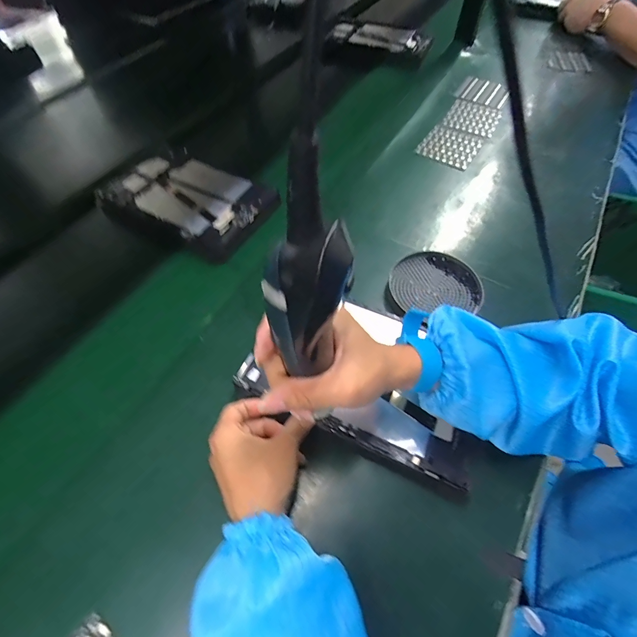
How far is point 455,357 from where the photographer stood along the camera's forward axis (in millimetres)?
271

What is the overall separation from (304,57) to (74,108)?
0.696 metres

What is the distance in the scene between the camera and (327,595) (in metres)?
0.223

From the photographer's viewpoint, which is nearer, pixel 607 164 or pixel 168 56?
pixel 607 164

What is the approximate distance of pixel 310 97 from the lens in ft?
3.290

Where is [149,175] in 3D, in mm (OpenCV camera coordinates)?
(-262, -221, 544)

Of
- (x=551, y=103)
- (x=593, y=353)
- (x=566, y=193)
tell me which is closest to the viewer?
(x=593, y=353)

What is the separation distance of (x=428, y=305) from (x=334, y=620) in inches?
12.63

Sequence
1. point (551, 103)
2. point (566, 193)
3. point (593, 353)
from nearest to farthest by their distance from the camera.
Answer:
point (593, 353)
point (566, 193)
point (551, 103)

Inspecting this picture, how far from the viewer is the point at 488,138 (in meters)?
0.618

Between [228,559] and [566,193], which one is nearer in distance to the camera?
[228,559]

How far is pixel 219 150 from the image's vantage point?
1238mm

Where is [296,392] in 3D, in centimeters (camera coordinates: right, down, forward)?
(-1.4, 4.6, 22.0)

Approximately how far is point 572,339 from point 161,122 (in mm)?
1325

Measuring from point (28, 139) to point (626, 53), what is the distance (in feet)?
4.843

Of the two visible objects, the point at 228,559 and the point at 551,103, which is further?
the point at 551,103

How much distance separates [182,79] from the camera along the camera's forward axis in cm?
108.6

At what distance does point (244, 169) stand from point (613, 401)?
4.181 feet

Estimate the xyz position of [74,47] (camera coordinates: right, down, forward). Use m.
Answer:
(-0.659, -0.732, 0.949)

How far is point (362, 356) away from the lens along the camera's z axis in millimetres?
234

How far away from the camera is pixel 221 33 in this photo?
99.9 centimetres

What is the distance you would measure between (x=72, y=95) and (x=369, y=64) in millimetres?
859

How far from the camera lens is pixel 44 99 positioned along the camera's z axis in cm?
98.4
